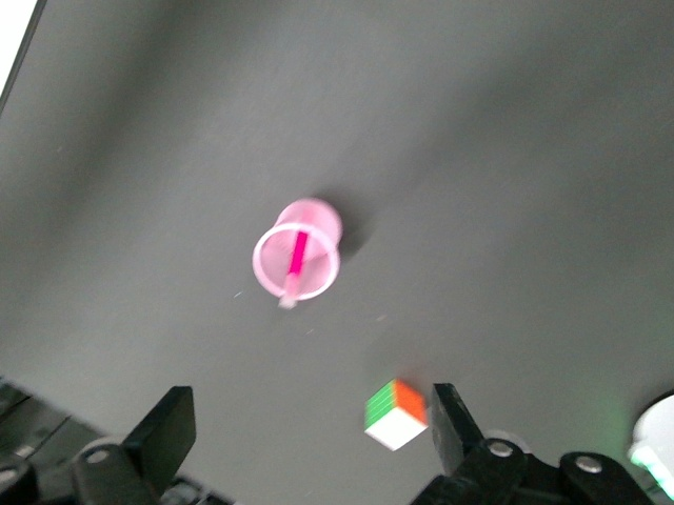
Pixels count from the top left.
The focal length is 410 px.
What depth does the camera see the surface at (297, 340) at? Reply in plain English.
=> The surface at (297, 340) appears at a camera distance of 60.3 centimetres.
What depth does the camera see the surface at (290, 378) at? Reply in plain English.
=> The surface at (290, 378) appears at a camera distance of 63.5 centimetres.
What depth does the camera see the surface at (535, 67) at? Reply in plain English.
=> The surface at (535, 67) appears at a camera distance of 42.6 centimetres.
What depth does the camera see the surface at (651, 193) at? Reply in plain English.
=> The surface at (651, 193) appears at a camera distance of 47.3 centimetres.
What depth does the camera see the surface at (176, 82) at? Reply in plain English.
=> The surface at (176, 82) appears at a camera distance of 46.0 centimetres.
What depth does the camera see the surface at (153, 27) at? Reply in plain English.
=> The surface at (153, 27) appears at a camera distance of 43.7 centimetres.
